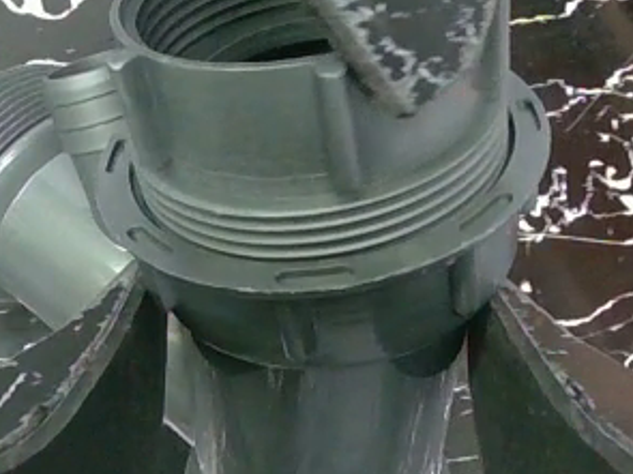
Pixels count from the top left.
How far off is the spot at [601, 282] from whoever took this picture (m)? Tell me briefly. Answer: Roughly 0.366 m from the viewpoint.
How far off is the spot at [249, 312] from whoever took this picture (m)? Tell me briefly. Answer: Roughly 0.113 m from the viewpoint.
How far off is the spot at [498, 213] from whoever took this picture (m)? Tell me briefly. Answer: Roughly 0.112 m from the viewpoint.
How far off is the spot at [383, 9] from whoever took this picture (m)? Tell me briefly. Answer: Roughly 0.086 m from the viewpoint.
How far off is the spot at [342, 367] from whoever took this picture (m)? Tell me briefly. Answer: Roughly 0.121 m from the viewpoint.
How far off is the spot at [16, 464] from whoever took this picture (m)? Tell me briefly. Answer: Roughly 0.074 m from the viewpoint.
